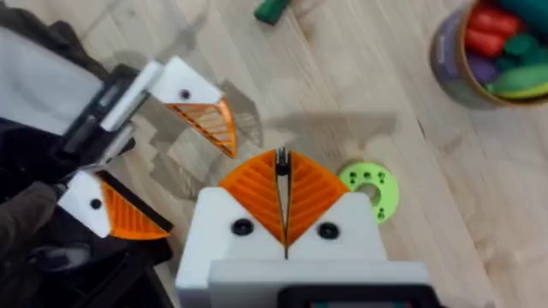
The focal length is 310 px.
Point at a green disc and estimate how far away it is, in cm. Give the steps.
Position in the image: (362, 175)
Edges: (354, 163), (395, 210)
Apparent size = sqrt((395 - 354)**2 + (210 - 163)**2) = 62 px
Actual size ~ 8.8 cm
Distance = focal length * actual size / apparent size = 310 * 8.8 / 62 = 44.0 cm
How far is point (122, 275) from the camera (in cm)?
37.1
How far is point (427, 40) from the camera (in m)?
0.43
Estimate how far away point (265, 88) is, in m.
0.44
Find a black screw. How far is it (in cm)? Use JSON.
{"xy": [242, 226], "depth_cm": 12.8}
